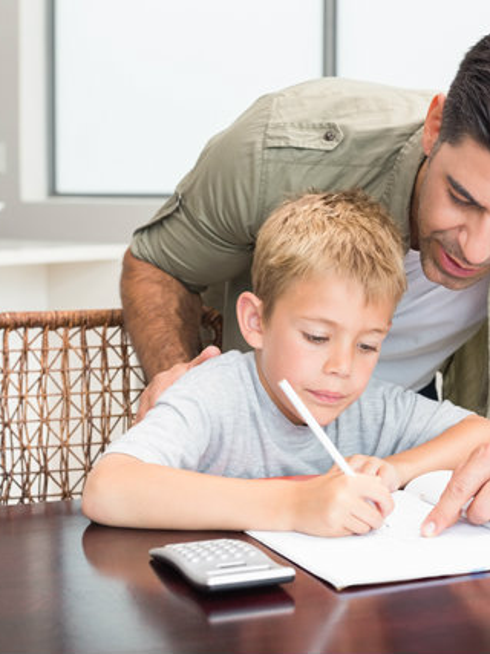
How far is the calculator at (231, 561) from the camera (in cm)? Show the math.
Edge pixels: (149, 551), (295, 575)
True size ≈ 11.7 cm
Size in pixels = √((295 - 149)² + (575 - 551)²) = 148 px
Focal length ≈ 1170 px
Distance = focal length · true size / size in pixels = 1170 · 11.7 / 148 = 92.5 cm
